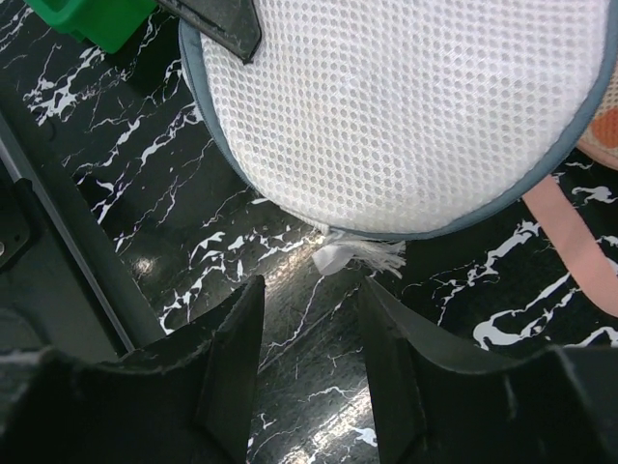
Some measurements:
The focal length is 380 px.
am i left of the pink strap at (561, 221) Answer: yes
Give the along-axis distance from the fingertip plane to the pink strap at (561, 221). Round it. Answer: 7 centimeters
